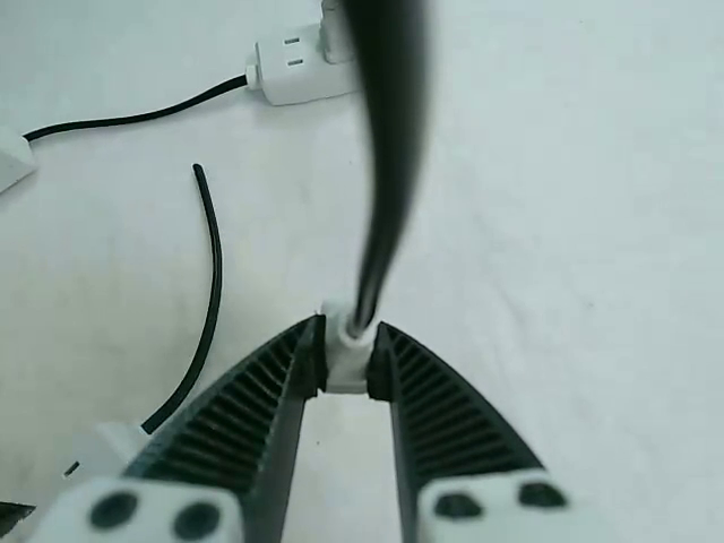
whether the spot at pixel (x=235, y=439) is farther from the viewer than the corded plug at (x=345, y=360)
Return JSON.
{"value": false}
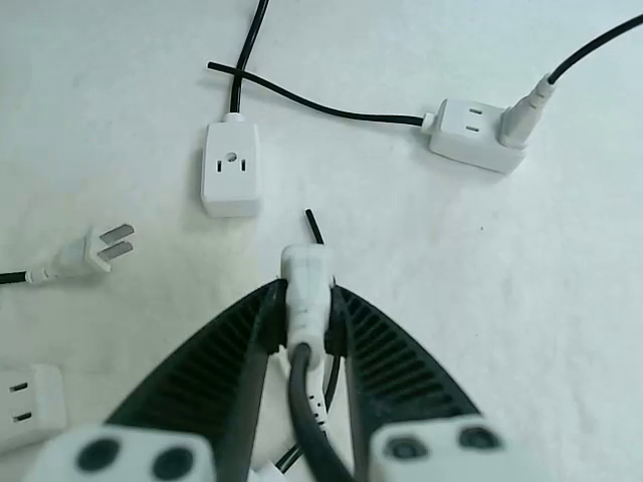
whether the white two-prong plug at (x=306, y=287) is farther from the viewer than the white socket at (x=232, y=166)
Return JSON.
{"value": false}
